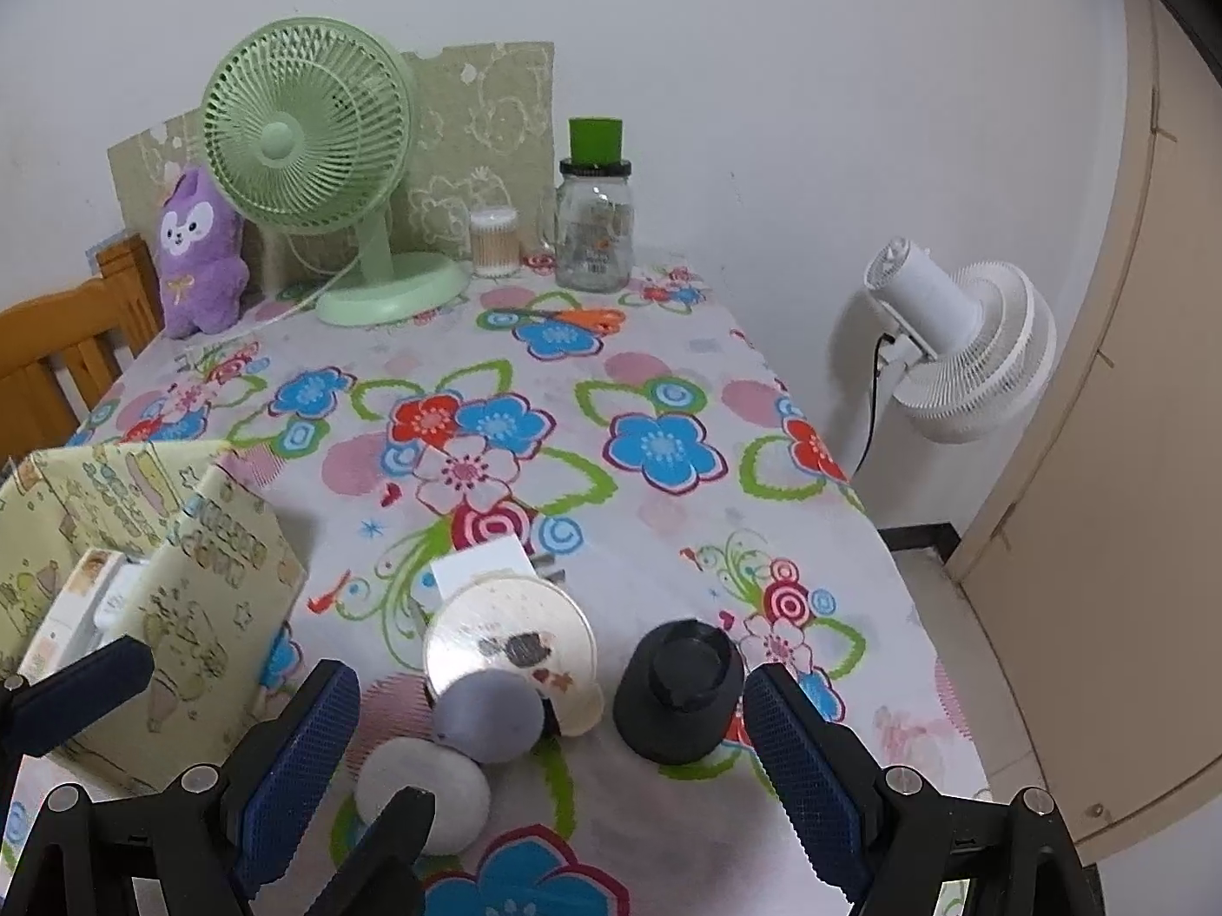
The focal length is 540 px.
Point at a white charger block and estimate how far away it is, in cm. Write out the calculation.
Pixel: (478, 574)
Edge pixels: (432, 580), (526, 555)
Size in the image = √((526 − 432)² + (580 − 555)²) = 97 px
Physical size ≈ 4.6 cm
Distance from the camera = focal length × physical size ÷ size in the image = 540 × 4.6 ÷ 97 = 25.6 cm
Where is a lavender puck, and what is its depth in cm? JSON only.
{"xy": [488, 710], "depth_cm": 19.9}
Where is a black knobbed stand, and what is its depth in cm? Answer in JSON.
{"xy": [676, 684], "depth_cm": 22.4}
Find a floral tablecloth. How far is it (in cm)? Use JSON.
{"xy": [666, 442], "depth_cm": 34.9}
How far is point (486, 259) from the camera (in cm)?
55.0
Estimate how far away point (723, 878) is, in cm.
17.0
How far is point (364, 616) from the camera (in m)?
0.260
